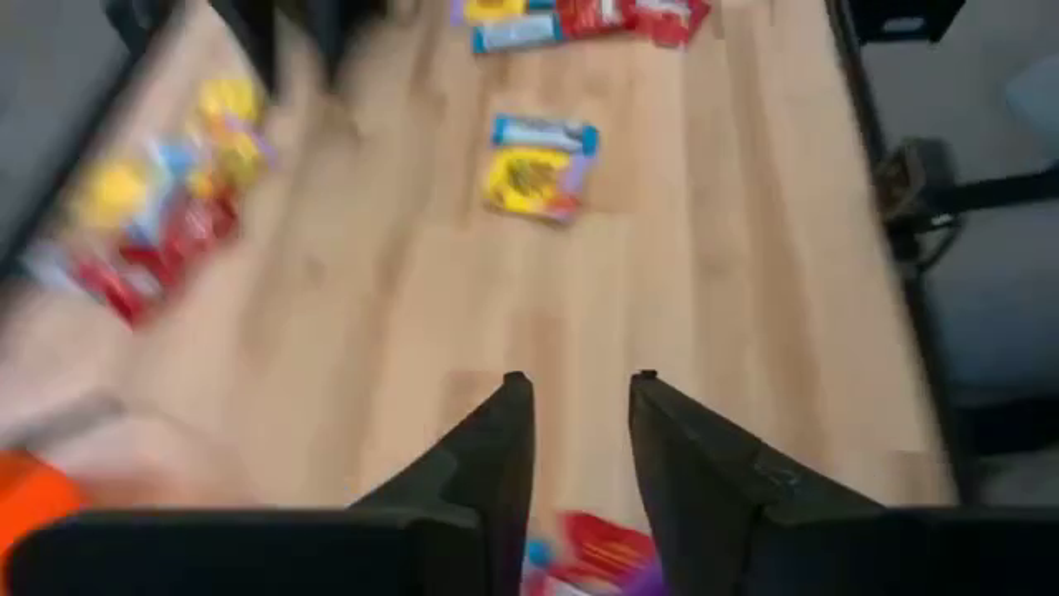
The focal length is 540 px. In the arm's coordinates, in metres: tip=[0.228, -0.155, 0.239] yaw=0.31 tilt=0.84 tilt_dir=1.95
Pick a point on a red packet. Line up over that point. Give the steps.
Red packet: at (601, 547)
Where the gripper would land: (583, 523)
Gap right in the picture ≈ 0.010 m
Gap up in the picture ≈ -0.014 m
Picture right, in the arm's axes = (cos(yaw), sin(yaw)) = (cos(0.31), sin(0.31)) = (0.952, 0.305)
Picture up, in the arm's axes = (-sin(yaw), cos(yaw)) = (-0.305, 0.952)
Move = gap right * picture right + gap up * picture up = 0.010 * (0.952, 0.305) + (-0.014) * (-0.305, 0.952) = (0.014, -0.010) m
Target = tip + move = (0.228, -0.155) + (0.014, -0.010) = (0.242, -0.165) m
Length of the move = sqrt(0.014^2 + (-0.010)^2) = 0.017 m
Lined up to begin with (within 0.02 m)? 0.017 < 0.02, so yes
